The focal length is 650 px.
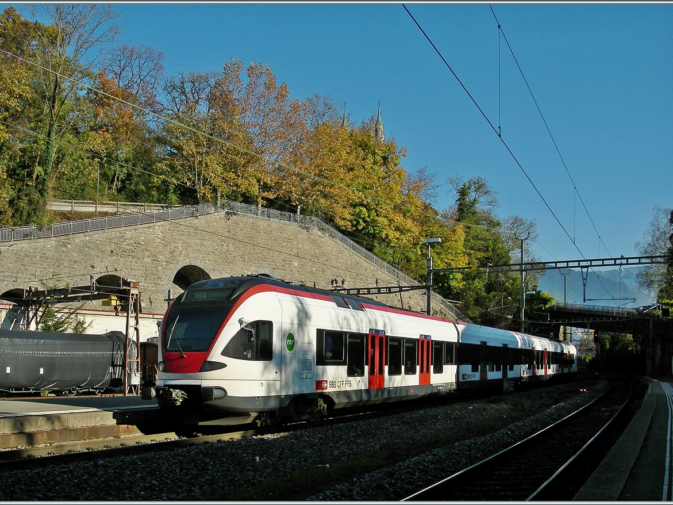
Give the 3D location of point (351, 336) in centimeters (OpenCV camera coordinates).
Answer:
(38, 210, 1622)

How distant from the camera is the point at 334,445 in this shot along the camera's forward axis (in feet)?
38.1

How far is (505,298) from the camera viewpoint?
7065 centimetres

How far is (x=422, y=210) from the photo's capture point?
5929cm

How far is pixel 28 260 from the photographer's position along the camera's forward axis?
29404 mm

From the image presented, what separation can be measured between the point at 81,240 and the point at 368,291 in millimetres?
19399

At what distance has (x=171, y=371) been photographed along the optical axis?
42.4ft

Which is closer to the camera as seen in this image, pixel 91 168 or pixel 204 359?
pixel 204 359

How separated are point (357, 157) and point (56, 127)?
23.6 metres

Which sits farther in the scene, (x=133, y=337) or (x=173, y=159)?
(x=173, y=159)

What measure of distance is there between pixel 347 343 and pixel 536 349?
23340mm

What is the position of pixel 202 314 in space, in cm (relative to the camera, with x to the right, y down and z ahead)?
(-273, 127, 1314)

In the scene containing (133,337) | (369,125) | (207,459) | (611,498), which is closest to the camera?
(611,498)

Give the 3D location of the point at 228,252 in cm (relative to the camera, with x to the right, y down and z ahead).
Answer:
(-684, -2, 4090)

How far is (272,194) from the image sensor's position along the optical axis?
43807mm

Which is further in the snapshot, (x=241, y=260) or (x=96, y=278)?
(x=241, y=260)

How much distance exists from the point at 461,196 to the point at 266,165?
33.9 m

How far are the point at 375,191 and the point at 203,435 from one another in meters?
40.9

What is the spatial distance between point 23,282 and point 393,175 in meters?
35.2

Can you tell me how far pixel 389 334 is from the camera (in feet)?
59.6

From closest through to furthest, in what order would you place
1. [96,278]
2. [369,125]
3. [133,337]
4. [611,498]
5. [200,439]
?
[611,498]
[200,439]
[133,337]
[96,278]
[369,125]

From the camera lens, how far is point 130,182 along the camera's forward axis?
50.8 m

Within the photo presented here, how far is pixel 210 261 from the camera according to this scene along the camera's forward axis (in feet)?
130
